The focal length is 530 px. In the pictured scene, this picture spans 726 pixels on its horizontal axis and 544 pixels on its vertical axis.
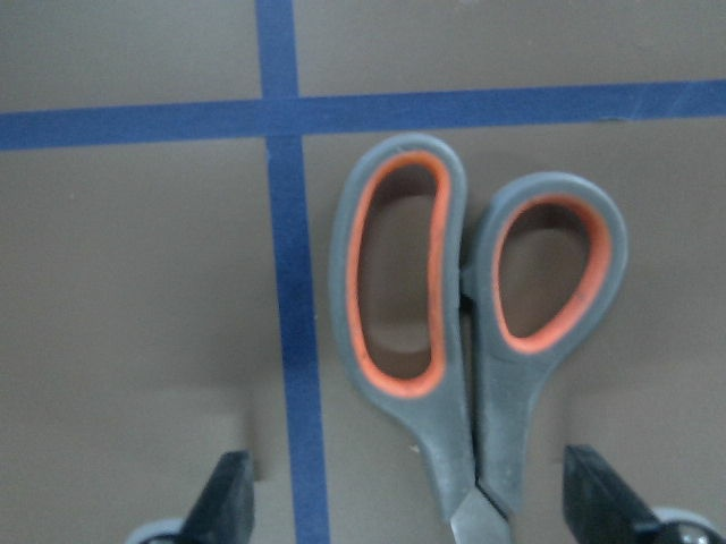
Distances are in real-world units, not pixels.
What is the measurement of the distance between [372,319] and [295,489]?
0.179ft

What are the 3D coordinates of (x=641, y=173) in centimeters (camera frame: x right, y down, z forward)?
(7.8, -2.8, 14.8)

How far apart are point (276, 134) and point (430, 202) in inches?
1.82

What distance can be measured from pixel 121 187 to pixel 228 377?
0.060 meters

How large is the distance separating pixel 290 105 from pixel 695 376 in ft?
0.458

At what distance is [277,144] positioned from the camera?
14.4 centimetres

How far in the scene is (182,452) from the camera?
0.491 ft

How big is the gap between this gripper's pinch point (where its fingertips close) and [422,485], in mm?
9

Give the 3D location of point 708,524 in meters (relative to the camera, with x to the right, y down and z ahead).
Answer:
(0.103, 0.075, 0.157)

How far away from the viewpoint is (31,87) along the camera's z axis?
0.459 feet

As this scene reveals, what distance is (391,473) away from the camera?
6.04 inches

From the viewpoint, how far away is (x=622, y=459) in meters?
0.155

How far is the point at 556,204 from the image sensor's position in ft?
0.481

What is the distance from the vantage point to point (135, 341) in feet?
0.480

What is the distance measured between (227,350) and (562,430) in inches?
3.91

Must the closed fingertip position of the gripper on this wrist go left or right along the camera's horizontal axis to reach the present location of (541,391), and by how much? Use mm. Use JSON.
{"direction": "right", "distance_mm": 39}

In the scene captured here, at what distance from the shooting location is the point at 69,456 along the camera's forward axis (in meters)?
0.148

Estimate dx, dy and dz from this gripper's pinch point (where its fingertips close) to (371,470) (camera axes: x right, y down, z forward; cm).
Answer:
(-1.0, 0.0, -0.7)

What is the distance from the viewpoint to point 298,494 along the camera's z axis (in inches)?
6.00

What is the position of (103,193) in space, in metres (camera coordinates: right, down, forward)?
(-0.071, -0.022, 0.143)

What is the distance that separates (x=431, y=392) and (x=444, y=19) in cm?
10.1
